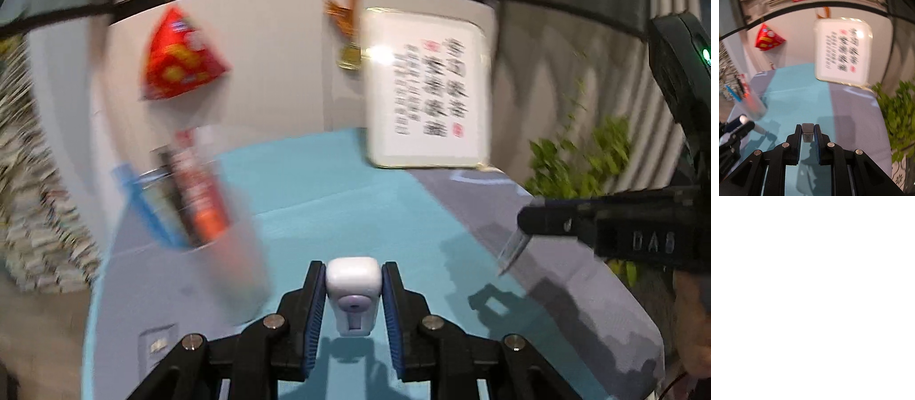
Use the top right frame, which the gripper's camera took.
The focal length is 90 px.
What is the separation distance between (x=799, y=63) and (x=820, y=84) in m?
0.416

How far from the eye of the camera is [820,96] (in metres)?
0.295

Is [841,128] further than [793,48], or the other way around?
[793,48]

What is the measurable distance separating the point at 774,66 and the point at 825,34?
55.2cm

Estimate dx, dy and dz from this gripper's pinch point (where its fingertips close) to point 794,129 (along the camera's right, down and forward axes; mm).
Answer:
(-46, 38, 102)

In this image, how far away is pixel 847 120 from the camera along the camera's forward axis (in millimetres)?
232

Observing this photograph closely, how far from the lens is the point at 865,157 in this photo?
0.058 metres

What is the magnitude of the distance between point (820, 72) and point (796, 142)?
0.949ft

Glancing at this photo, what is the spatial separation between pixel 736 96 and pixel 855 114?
0.354 metres

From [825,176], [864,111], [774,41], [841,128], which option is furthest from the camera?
[774,41]

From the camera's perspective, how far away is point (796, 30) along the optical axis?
1.538 ft

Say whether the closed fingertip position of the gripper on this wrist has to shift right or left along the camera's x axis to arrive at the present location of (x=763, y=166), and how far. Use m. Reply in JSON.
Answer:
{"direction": "left", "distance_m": 0.031}

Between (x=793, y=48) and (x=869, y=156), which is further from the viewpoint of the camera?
(x=793, y=48)

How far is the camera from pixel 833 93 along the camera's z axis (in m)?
0.298

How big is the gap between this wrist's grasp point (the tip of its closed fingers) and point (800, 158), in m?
0.108

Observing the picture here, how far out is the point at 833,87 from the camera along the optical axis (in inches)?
12.46

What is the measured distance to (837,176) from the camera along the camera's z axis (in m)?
0.043

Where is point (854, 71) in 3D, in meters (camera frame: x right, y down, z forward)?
(0.128, -0.089, 0.290)

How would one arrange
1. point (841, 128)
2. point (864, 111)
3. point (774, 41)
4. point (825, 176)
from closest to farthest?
point (825, 176) → point (841, 128) → point (864, 111) → point (774, 41)

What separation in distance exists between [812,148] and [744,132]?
5.90 inches

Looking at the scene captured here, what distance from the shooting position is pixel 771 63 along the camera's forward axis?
1.748 feet

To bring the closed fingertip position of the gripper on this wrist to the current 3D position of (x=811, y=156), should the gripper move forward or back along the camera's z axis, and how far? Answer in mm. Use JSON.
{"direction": "forward", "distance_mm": 51}

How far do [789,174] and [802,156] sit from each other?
5.5 centimetres

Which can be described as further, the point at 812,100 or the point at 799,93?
the point at 799,93

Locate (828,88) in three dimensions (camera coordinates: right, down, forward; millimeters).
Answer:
(38, -33, 316)

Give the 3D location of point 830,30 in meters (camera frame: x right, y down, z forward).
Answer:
(0.052, -0.232, 0.257)

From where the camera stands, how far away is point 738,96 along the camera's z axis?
0.690 feet
